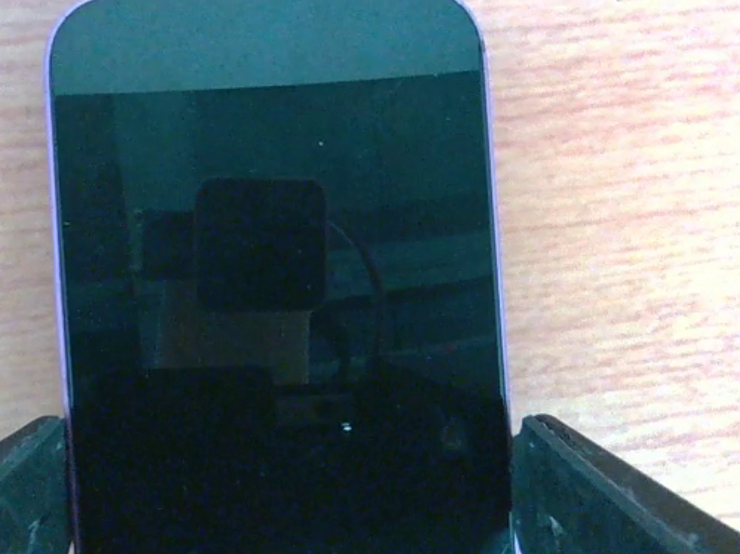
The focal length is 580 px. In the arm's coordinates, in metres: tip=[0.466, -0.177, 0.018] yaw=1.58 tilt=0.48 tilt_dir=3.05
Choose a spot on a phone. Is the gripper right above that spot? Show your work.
Phone: pixel (279, 282)
Going straight down, the gripper lands at: (294, 452)
Gap right in the picture ≈ -0.002 m
Gap up in the picture ≈ 0.028 m
Picture right, in the arm's axes = (cos(yaw), sin(yaw)) = (cos(1.58), sin(1.58)) = (-0.009, 1.000)
Picture up, in the arm's axes = (-sin(yaw), cos(yaw)) = (-1.000, -0.009)
Move = gap right × picture right + gap up × picture up = -0.002 × (-0.009, 1.000) + 0.028 × (-1.000, -0.009) = (-0.028, -0.002) m
Target = tip + move = (0.466, -0.177) + (-0.028, -0.002) = (0.438, -0.179) m
Distance to move = √((-0.028)² + (-0.002)²) = 0.028 m
Lined up (within 0.02 m)? 0.028 ≥ 0.02, so no
